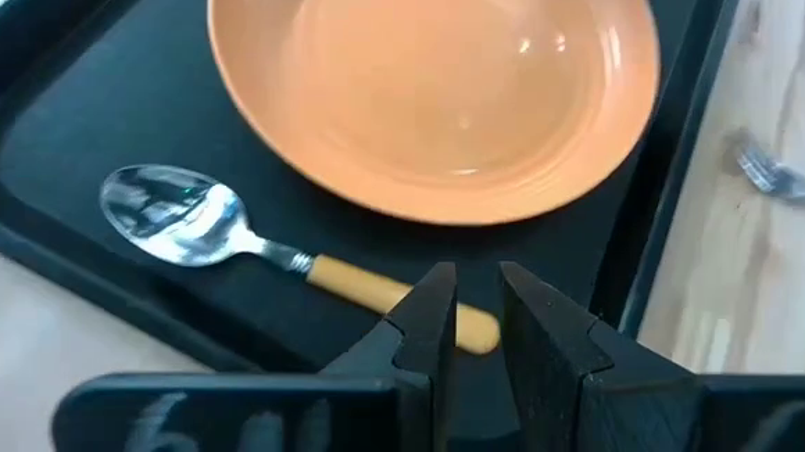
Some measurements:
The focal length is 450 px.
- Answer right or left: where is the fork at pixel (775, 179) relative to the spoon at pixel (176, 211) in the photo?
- Right.
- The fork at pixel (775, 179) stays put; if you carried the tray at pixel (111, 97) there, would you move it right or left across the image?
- Right.
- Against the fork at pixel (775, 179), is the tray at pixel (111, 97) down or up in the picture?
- Up.
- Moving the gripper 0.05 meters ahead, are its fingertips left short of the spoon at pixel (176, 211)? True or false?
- True.
